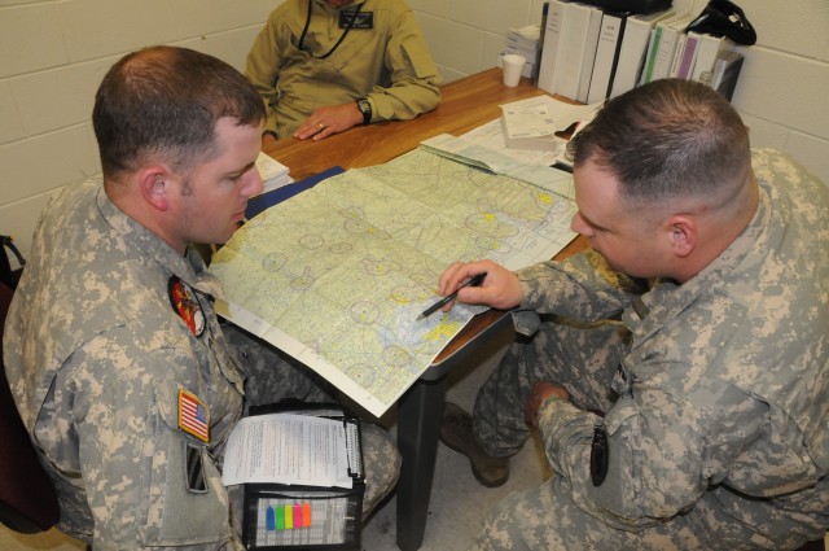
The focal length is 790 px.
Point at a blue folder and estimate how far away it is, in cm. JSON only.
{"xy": [288, 192], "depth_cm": 166.2}
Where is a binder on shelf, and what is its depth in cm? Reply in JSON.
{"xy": [606, 56], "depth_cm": 207.0}
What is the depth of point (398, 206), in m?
1.624
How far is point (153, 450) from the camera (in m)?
1.098
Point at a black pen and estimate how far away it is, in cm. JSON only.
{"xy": [452, 296], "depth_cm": 137.6}
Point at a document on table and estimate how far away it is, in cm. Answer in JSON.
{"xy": [381, 266], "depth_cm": 145.6}
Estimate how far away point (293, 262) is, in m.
1.465
